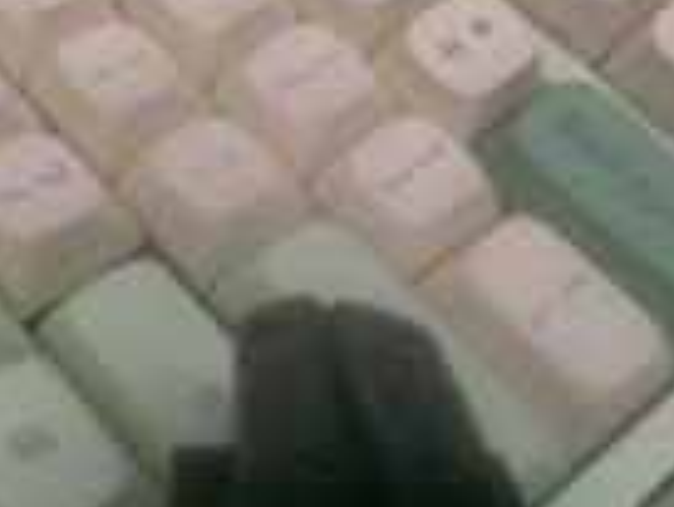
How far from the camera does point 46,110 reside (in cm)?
13.1

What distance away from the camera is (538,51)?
14.3cm

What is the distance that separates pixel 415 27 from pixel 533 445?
0.058m

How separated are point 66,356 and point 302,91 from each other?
0.150 feet

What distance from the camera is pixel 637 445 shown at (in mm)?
122

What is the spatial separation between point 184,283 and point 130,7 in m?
0.042

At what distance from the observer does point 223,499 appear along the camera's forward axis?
0.273 ft

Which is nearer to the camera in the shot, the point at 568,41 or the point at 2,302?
the point at 2,302

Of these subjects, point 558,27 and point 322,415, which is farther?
point 558,27

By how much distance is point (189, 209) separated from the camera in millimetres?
122

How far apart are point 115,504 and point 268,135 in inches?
2.06

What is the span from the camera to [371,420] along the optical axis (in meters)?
0.083

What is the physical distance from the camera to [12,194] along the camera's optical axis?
0.118 metres

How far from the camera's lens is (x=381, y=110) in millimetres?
138

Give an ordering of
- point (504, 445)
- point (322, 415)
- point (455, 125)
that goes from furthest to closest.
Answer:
point (455, 125) → point (504, 445) → point (322, 415)

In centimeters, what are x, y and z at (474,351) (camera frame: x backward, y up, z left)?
(-12.2, -1.1, -1.5)

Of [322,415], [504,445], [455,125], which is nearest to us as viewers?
[322,415]

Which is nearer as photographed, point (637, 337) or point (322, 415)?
point (322, 415)

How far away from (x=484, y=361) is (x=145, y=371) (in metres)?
0.038

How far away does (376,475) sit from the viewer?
0.079 m

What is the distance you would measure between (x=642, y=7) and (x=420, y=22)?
3.2cm

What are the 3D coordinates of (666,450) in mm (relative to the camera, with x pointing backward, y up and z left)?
(-122, -22, -37)

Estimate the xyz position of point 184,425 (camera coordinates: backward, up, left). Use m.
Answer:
(-0.103, -0.017, 0.015)
